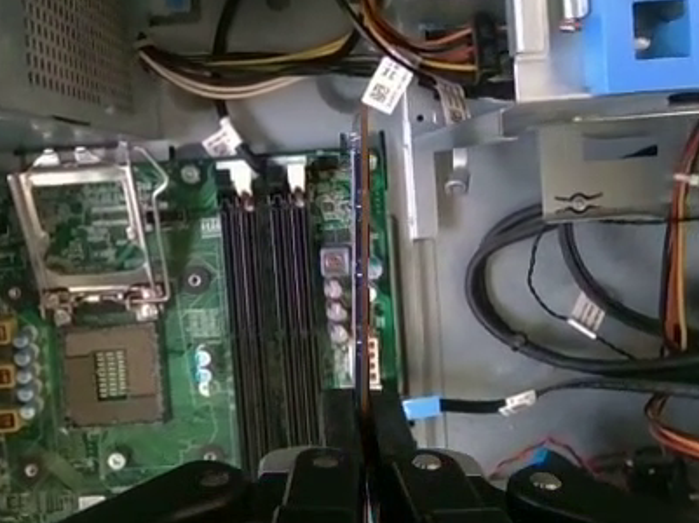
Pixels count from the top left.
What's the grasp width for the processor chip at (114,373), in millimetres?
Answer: 40 millimetres
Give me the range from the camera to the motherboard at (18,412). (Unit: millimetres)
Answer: 285 millimetres
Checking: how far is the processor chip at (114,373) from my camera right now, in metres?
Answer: 0.285 metres
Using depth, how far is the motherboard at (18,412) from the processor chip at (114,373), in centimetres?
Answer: 4.3 centimetres
